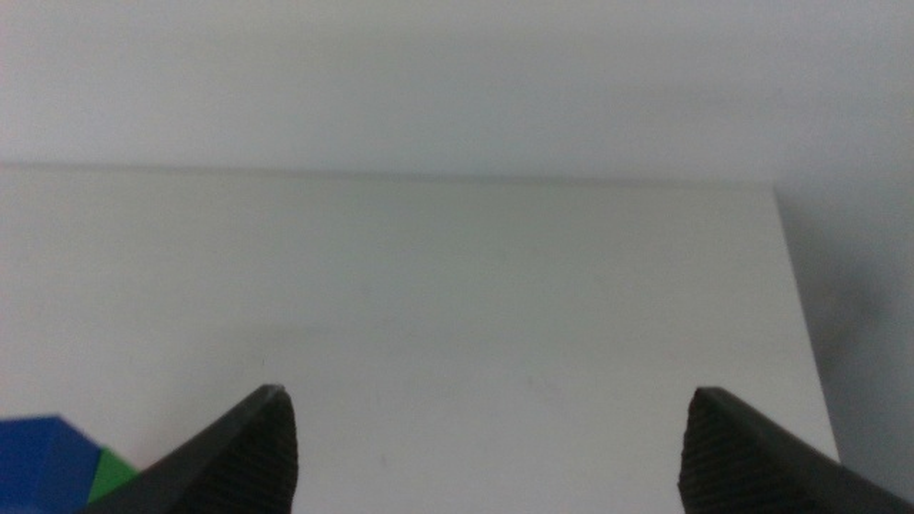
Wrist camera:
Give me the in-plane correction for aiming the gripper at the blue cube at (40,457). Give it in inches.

left by 9.8 / down by 6.5

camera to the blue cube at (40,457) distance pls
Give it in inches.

14.8

